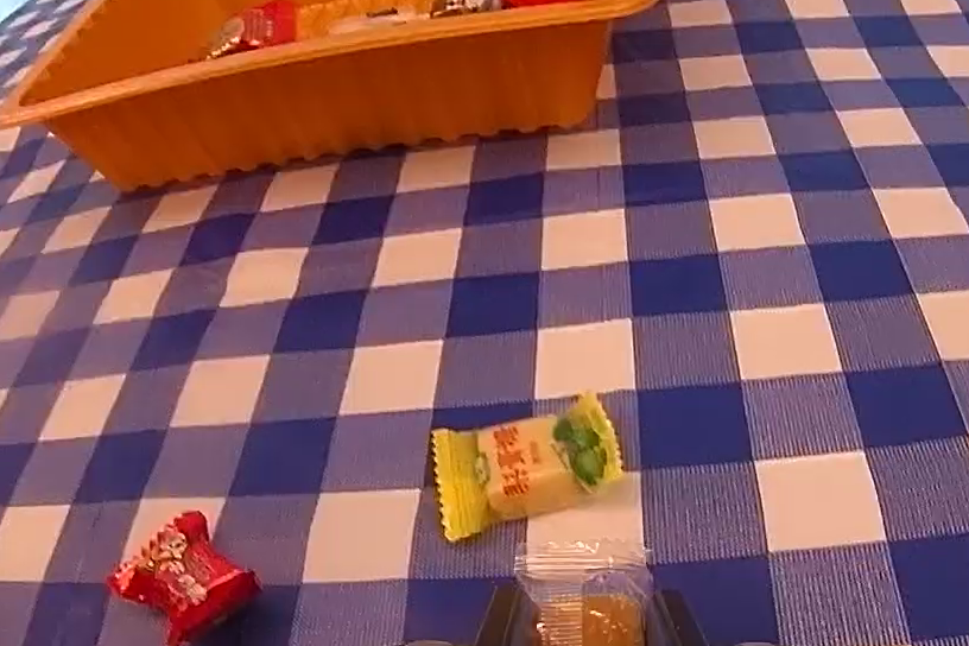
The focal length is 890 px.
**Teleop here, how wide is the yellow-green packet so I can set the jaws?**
About 2.4 cm

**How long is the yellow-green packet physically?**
About 4.5 cm

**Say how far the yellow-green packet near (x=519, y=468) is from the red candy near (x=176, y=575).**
About 8.7 cm

